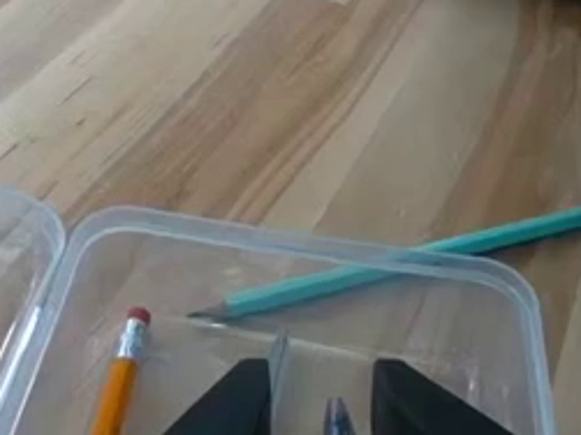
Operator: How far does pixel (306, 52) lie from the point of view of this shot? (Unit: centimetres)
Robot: 34.0 centimetres.
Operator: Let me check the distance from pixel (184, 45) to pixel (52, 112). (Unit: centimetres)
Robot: 7.1 centimetres.
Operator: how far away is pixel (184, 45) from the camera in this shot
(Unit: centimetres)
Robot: 33.5 centimetres.
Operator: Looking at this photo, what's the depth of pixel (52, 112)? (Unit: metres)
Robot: 0.294 metres.
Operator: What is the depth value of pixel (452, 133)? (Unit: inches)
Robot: 12.1 inches.
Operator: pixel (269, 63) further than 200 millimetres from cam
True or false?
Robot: True.
